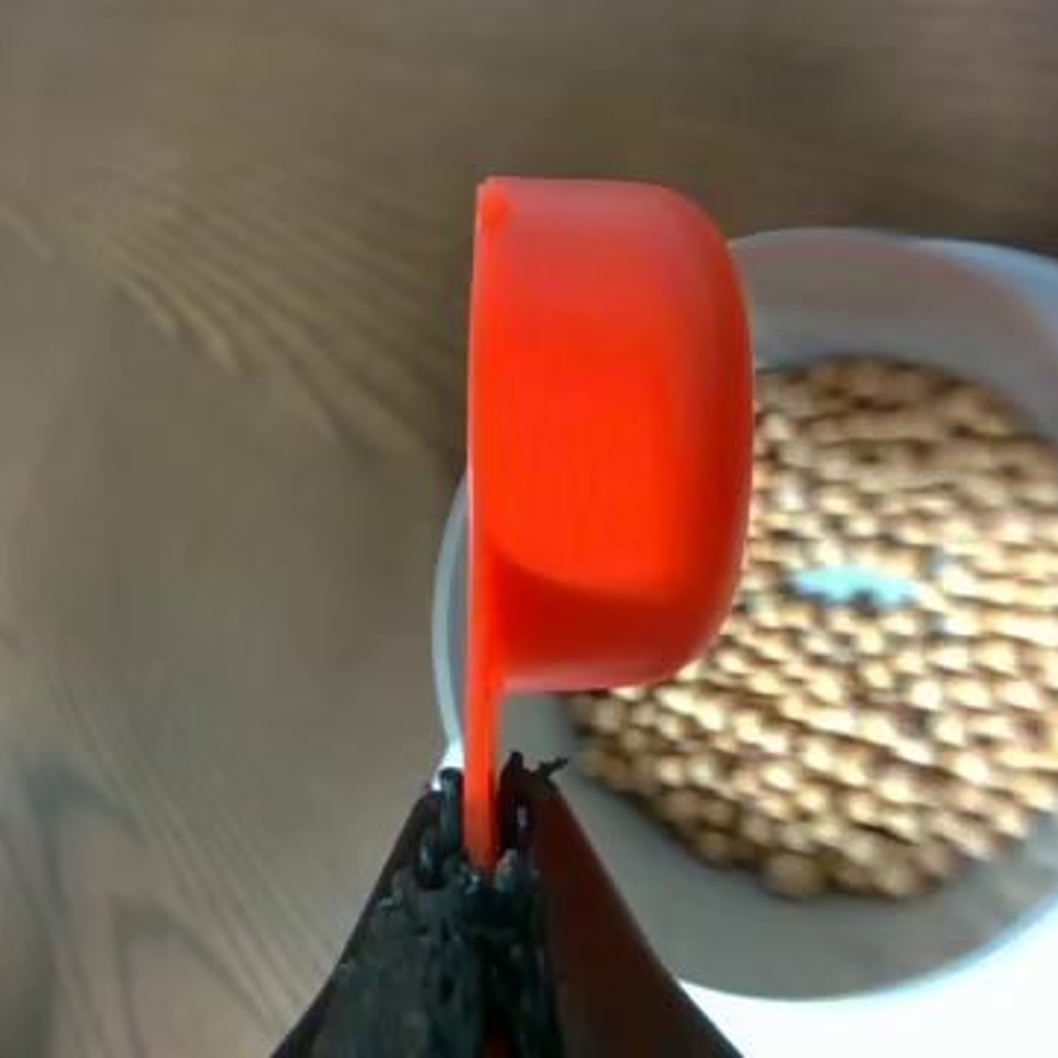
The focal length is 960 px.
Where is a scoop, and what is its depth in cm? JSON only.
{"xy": [606, 336], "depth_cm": 9.3}
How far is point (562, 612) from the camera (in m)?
0.095
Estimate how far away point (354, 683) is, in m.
0.321
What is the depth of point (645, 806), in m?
0.183
